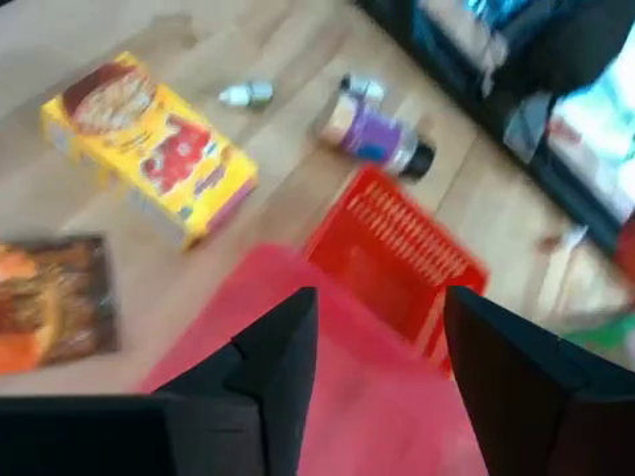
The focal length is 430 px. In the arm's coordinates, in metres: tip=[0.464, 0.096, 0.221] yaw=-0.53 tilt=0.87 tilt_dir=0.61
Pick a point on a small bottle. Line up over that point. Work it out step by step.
Small bottle: pixel (248, 94)
Spot straight below the gripper: (217, 379)
Gap right in the image ≈ -0.006 m (as if seen from straight overhead; perspective puts the point's pixel right of the landing spot)
Gap up in the image ≈ 0.230 m
Image right, in the arm's axes = (cos(yaw), sin(yaw)) = (cos(-0.53), sin(-0.53)) = (0.863, -0.506)
Image up, in the arm's axes = (-sin(yaw), cos(yaw)) = (0.506, 0.863)
Move = gap right × image right + gap up × image up = -0.006 × (0.863, -0.506) + 0.230 × (0.506, 0.863) = (0.111, 0.202) m
New position = tip + move = (0.464, 0.096) + (0.111, 0.202) = (0.575, 0.298) m
Distance to move = √(0.111² + 0.202²) = 0.230 m
Lined up to begin with (within 0.02 m)? 0.230 ≥ 0.02, so no
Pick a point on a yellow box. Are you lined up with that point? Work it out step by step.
Yellow box: pixel (121, 124)
Spot straight below the gripper: (217, 379)
Gap right in the image ≈ -0.089 m
Gap up in the image ≈ 0.150 m
Image right, in the arm's axes = (cos(yaw), sin(yaw)) = (cos(-0.53), sin(-0.53)) = (0.863, -0.506)
Image up, in the arm's axes = (-sin(yaw), cos(yaw)) = (0.506, 0.863)
Move = gap right × image right + gap up × image up = -0.089 × (0.863, -0.506) + 0.150 × (0.506, 0.863) = (-0.001, 0.174) m
New position = tip + move = (0.464, 0.096) + (-0.001, 0.174) = (0.463, 0.270) m
Distance to move = √((-0.001)² + 0.174²) = 0.174 m
Lined up (within 0.02 m)? 0.174 ≥ 0.02, so no
